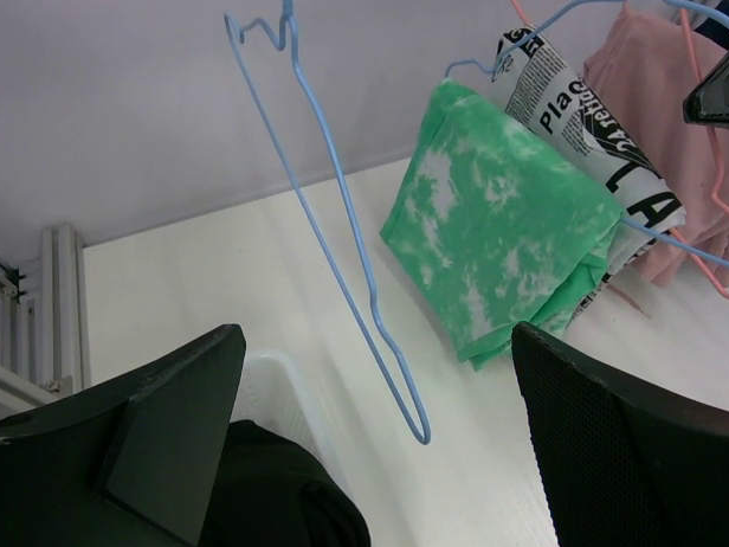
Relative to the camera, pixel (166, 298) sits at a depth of 647 mm.
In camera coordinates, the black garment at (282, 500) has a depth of 320 mm.
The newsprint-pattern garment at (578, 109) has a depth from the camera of 418 mm.
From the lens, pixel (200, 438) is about 116 mm away.
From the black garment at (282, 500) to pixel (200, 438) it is 236 mm.
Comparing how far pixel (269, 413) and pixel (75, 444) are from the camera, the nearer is pixel (75, 444).
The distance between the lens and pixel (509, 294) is 424 mm.
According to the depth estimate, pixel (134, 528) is 86 mm from the camera.
